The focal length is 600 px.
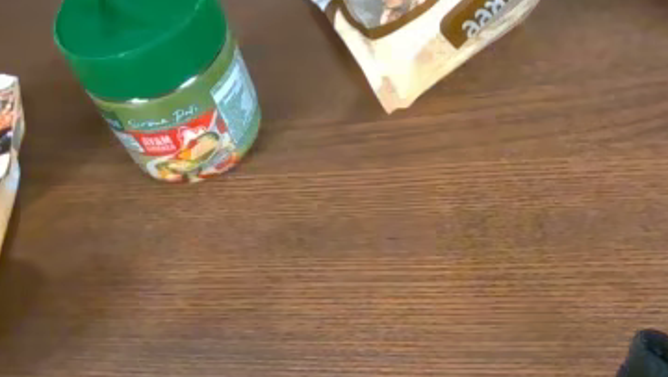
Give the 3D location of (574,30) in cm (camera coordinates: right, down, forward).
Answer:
(11.9, -7.8, 29.8)

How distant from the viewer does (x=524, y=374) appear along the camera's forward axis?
0.694ft

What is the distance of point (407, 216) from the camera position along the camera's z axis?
0.834 feet

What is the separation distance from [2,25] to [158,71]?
239mm

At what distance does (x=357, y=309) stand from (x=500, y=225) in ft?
0.22

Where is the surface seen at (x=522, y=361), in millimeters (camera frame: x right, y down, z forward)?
(65, 60, 214)

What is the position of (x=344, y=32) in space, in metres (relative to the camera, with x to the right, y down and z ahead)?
(0.005, -0.082, 0.312)

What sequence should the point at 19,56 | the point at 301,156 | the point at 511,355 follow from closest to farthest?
1. the point at 511,355
2. the point at 301,156
3. the point at 19,56

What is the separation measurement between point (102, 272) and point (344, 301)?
10.9 cm

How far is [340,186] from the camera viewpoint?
0.27m

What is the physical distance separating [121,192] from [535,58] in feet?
0.69

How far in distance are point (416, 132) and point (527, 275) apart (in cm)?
8.3

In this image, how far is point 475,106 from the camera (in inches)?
11.07

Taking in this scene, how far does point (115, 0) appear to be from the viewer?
0.782ft

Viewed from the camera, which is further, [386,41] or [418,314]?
[386,41]

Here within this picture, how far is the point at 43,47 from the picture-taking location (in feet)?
1.21

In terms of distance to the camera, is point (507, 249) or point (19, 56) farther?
point (19, 56)

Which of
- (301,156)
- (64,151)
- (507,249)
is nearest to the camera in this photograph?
(507,249)

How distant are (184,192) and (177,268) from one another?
40mm

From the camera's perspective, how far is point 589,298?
22.2 centimetres

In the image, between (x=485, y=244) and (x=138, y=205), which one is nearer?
(x=485, y=244)

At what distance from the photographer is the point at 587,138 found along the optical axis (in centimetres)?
26.1

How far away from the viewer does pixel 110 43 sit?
0.737 feet
